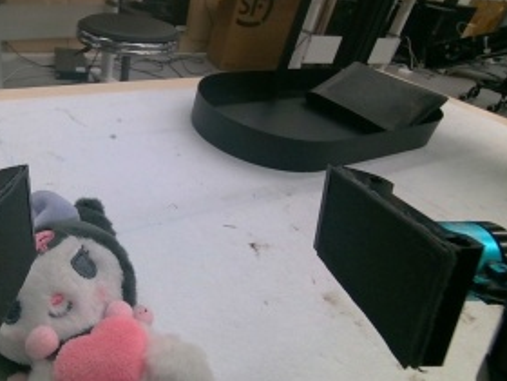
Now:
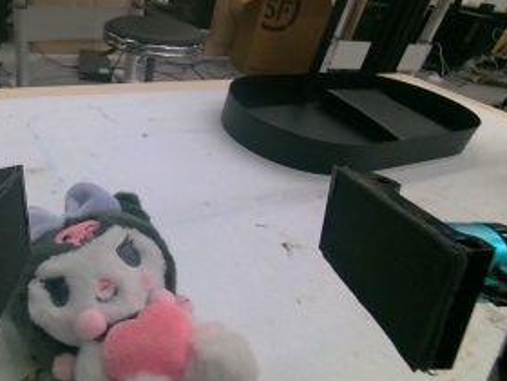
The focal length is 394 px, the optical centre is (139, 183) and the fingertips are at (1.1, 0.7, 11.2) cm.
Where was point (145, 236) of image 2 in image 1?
[102, 246]
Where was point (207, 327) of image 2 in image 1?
[162, 340]
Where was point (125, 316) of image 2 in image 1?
[79, 331]
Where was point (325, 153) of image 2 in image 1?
[294, 149]
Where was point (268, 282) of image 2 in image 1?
[236, 284]
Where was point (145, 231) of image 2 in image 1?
[102, 240]
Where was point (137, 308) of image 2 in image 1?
[92, 322]
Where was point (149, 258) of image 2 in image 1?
[105, 269]
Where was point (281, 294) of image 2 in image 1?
[248, 296]
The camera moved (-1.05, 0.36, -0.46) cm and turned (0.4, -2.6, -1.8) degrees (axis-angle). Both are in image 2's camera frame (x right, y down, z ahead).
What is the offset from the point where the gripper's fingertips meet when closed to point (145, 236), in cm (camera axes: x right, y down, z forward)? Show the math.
Match in image 1: (102, 246)
Lens distortion: small
Corrected for the turn = (102, 246) rotated by (-0.4, 2.6, 1.8) degrees = (118, 248)
Parallax in x = 118 - 145 = -27 px
Pixels from centre = 118 - 139 = -21 px
Depth = (focal length · move right - pixels from centre · move ahead) / parallax = (394 · (-1.05) - (-21) · (-0.46)) / (-27) = (-413.7 - 9.66) / (-27) = -423.36 / (-27) = 15.7 cm
Right of the camera = (x - centre x) · depth / focal length = (145 - 139) · 15.7 / 394 = 0.2 cm
Down from the camera = (y - centre y) · depth / focal length = (236 - 183) · 15.7 / 394 = 2.1 cm
Offset = (right, down, depth) - fingertips = (0.2, 2.1, 15.7) - (1.1, 0.7, 11.2) = (-0.9, 1.4, 4.5) cm
If I closed now, would that point be between the fingertips? no
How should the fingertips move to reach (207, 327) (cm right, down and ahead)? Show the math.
Match in image 1: (162, 340)
Lens distortion: small
Corrected for the turn = (162, 340) rotated by (-0.4, 2.6, 1.8) degrees = (175, 345)
Parallax in x = 175 - 207 = -32 px
Pixels from centre = 175 - 139 = 36 px
Depth = (focal length · move right - pixels from centre · move ahead) / parallax = (394 · (-1.05) - 36 · (-0.46)) / (-32) = (-413.7 - (-16.56)) / (-32) = -397.14 / (-32) = 12.4 cm
Right of the camera = (x - centre x) · depth / focal length = (207 - 139) · 12.4 / 394 = 2.1 cm
Down from the camera = (y - centre y) · depth / focal length = (327 - 183) · 12.4 / 394 = 4.5 cm
Offset = (right, down, depth) - fingertips = (2.1, 4.5, 12.4) - (1.1, 0.7, 11.2) = (1.0, 3.8, 1.2) cm
If I closed now, would that point be between the fingertips? no
